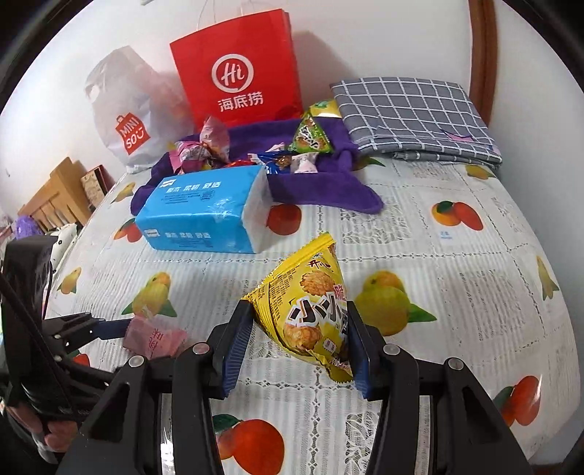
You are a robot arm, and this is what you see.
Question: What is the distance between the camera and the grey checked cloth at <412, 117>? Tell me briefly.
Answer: The grey checked cloth at <412, 117> sits about 34.2 cm away.

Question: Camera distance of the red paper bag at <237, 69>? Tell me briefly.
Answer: It's about 30.8 cm away.

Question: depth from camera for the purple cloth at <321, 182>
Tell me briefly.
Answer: Maybe 25.4 cm.

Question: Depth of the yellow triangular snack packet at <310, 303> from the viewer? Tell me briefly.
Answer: Depth: 8.7 cm.

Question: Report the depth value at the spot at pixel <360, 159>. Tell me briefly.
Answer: Approximately 32.3 cm.

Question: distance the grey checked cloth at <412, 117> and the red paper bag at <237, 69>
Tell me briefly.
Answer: ~34.6 cm

